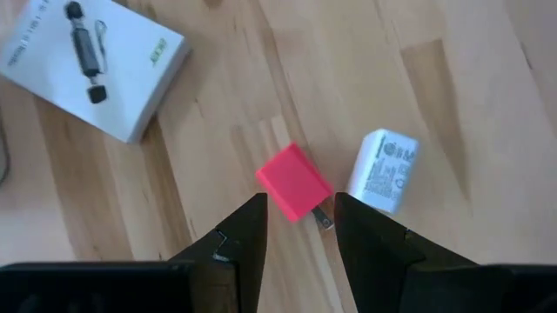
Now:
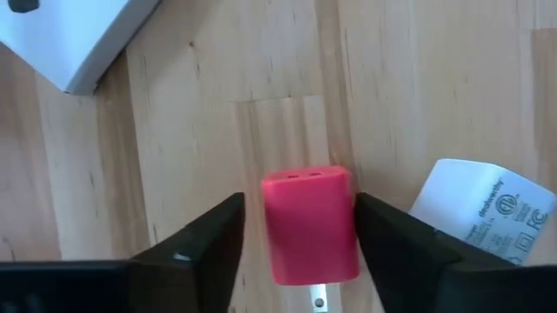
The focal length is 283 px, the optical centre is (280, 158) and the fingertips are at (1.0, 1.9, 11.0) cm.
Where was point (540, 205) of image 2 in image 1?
[409, 147]
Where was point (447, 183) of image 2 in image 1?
[364, 146]
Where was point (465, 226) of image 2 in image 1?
[369, 165]
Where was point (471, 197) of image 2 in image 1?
[369, 149]
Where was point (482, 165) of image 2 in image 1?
[377, 130]
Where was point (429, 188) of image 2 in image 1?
[359, 154]
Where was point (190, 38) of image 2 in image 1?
[194, 98]
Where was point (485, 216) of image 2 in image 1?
[379, 157]
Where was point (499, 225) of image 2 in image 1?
[387, 161]
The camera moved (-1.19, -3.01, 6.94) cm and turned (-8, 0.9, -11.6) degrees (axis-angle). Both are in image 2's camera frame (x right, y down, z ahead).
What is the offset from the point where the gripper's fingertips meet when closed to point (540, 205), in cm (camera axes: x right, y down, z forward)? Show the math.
Same point in image 1: (409, 147)
Lens distortion: small
Without the rotation = (409, 147) rotated by (8, -0.9, 11.6) degrees = (408, 133)
Disparity in x = 408 - 540 = -132 px
Pixels from centre = 408 - 280 = 128 px
Depth = (focal length × move right - pixels from centre × move ahead) / disparity = (283 × (-1.19) - 128 × 6.94) / (-132) = (-336.77 - 888.32) / (-132) = -1225.09 / (-132) = 9.3 cm
Right of the camera = (x - centre x) × depth / focal length = (540 - 280) × 9.3 / 283 = 8.5 cm
Down from the camera = (y - centre y) × depth / focal length = (205 - 158) × 9.3 / 283 = 1.5 cm
Offset = (right, down, depth) - fingertips = (8.5, 1.5, 9.3) - (1.0, 1.9, 11.0) = (7.5, -0.4, -1.7) cm
Between the fingers? no
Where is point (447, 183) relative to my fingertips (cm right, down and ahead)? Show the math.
Same point in image 1: (364, 146)
Lens distortion: small
Without the rotation = (364, 146) rotated by (8, -0.9, 11.6) degrees = (365, 123)
Disparity in x = 365 - 447 = -82 px
Pixels from centre = 365 - 280 = 85 px
Depth = (focal length × move right - pixels from centre × move ahead) / disparity = (283 × (-1.19) - 85 × 6.94) / (-82) = (-336.77 - 589.9) / (-82) = -926.67 / (-82) = 11.3 cm
Right of the camera = (x - centre x) × depth / focal length = (447 - 280) × 11.3 / 283 = 6.7 cm
Down from the camera = (y - centre y) × depth / focal length = (183 - 158) × 11.3 / 283 = 1.0 cm
Offset = (right, down, depth) - fingertips = (6.7, 1.0, 11.3) - (1.0, 1.9, 11.0) = (5.7, -0.9, 0.3) cm
Between the fingers? no
